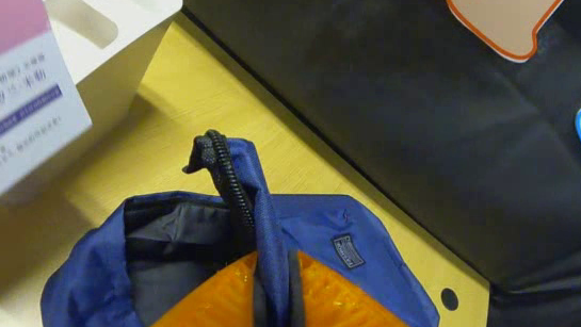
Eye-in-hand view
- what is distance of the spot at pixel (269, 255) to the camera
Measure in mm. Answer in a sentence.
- The spot at pixel (269, 255) has a depth from the camera of 129 millimetres.
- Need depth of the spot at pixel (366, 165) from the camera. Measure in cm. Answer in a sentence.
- Seen from the camera, the spot at pixel (366, 165) lies at a depth of 62.1 centimetres.
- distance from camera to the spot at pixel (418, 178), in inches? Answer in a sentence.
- Seen from the camera, the spot at pixel (418, 178) lies at a depth of 22.8 inches.
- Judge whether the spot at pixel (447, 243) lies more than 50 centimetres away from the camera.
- yes
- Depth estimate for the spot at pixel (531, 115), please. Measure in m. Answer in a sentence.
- The distance from the camera to the spot at pixel (531, 115) is 0.414 metres.
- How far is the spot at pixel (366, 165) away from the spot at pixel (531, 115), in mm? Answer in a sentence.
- As the crow flies, the spot at pixel (366, 165) to the spot at pixel (531, 115) is 311 millimetres.
